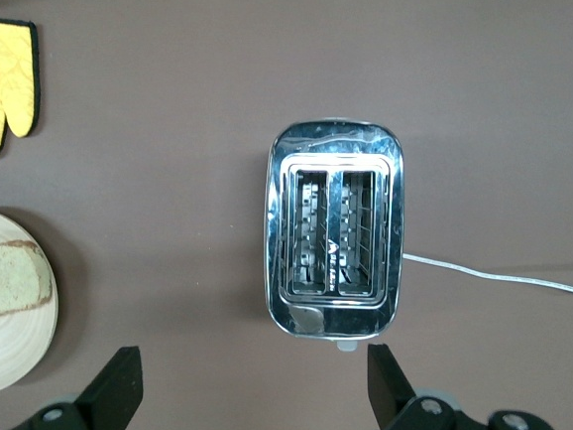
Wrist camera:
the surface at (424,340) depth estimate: 61 centimeters
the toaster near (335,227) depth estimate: 43 centimeters
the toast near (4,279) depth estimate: 58 centimeters
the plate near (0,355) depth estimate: 62 centimeters
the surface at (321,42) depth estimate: 59 centimeters
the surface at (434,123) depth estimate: 59 centimeters
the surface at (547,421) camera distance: 61 centimeters
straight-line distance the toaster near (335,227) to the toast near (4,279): 52 centimeters
